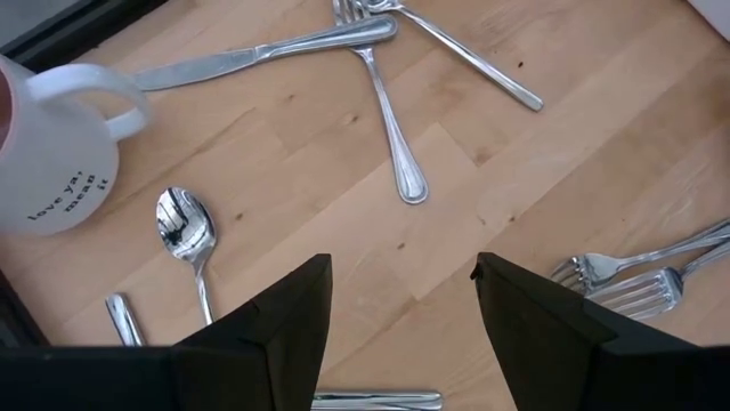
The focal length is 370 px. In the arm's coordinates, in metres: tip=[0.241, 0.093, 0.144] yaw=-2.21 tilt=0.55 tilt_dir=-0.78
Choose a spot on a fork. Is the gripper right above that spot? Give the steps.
Fork: pixel (645, 296)
Spot straight below the gripper: (364, 277)
Offset right in the picture: about 0.199 m
Offset up in the picture: about -0.014 m
Picture right, in the arm's axes = (cos(yaw), sin(yaw)) = (cos(-2.21), sin(-2.21)) = (-0.597, -0.803)
Picture up, in the arm's axes = (-sin(yaw), cos(yaw)) = (0.803, -0.597)
Move = offset right * picture right + offset up * picture up = 0.199 * (-0.597, -0.803) + (-0.014) * (0.803, -0.597) = (-0.130, -0.151) m
Target = tip + move = (0.241, 0.093) + (-0.130, -0.151) = (0.111, -0.058) m
Distance to move = sqrt((-0.130)^2 + (-0.151)^2) = 0.199 m
Lined up (within 0.02 m)? 0.199 >= 0.02, so no
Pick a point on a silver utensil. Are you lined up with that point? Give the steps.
Silver utensil: pixel (371, 30)
Spot straight below the gripper: (364, 277)
Offset right in the picture: about 0.004 m
Offset up in the picture: about 0.189 m
Picture right, in the arm's axes = (cos(yaw), sin(yaw)) = (cos(-2.21), sin(-2.21)) = (-0.597, -0.803)
Picture up, in the arm's axes = (-sin(yaw), cos(yaw)) = (0.803, -0.597)
Move = offset right * picture right + offset up * picture up = 0.004 * (-0.597, -0.803) + 0.189 * (0.803, -0.597) = (0.149, -0.116) m
Target = tip + move = (0.241, 0.093) + (0.149, -0.116) = (0.390, -0.023) m
Distance to move = sqrt(0.149^2 + (-0.116)^2) = 0.189 m
Lined up (within 0.02 m)? 0.189 >= 0.02, so no
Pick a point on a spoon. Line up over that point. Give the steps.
Spoon: pixel (186, 228)
Spot straight below the gripper: (364, 277)
Offset right in the picture: about -0.122 m
Offset up in the picture: about 0.032 m
Picture right, in the arm's axes = (cos(yaw), sin(yaw)) = (cos(-2.21), sin(-2.21)) = (-0.597, -0.803)
Picture up, in the arm's axes = (-sin(yaw), cos(yaw)) = (0.803, -0.597)
Move = offset right * picture right + offset up * picture up = -0.122 * (-0.597, -0.803) + 0.032 * (0.803, -0.597) = (0.099, 0.079) m
Target = tip + move = (0.241, 0.093) + (0.099, 0.079) = (0.340, 0.172) m
Distance to move = sqrt(0.099^2 + 0.079^2) = 0.127 m
Lined up already (within 0.02 m)? 0.127 >= 0.02, so no
